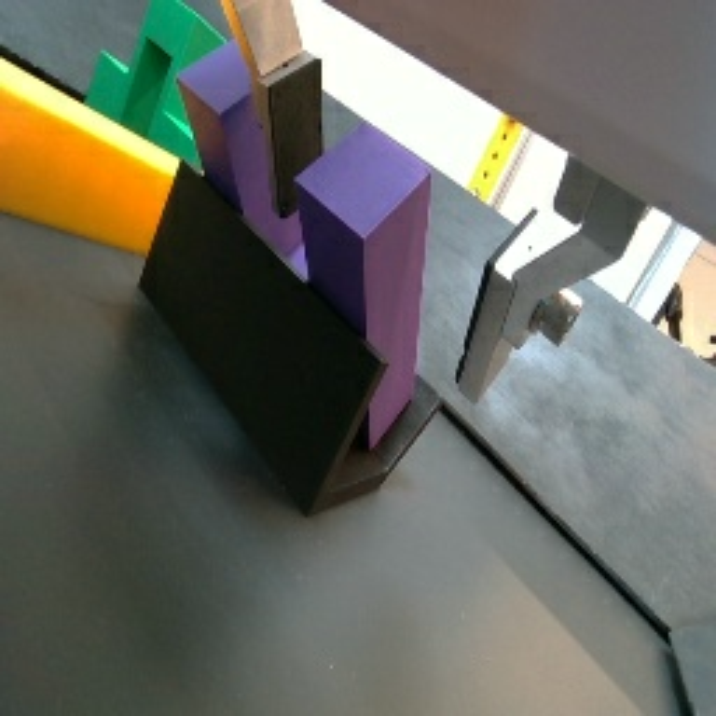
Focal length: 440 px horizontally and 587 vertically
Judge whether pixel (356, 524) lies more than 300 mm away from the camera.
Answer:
no
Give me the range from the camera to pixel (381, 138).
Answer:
138 mm
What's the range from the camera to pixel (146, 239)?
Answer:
229 mm
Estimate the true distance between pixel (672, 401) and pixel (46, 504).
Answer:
434 mm
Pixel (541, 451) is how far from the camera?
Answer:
343 mm
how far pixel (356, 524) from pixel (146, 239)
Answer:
158 mm
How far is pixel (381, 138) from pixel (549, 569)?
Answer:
214 mm
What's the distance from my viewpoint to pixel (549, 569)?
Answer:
254 mm
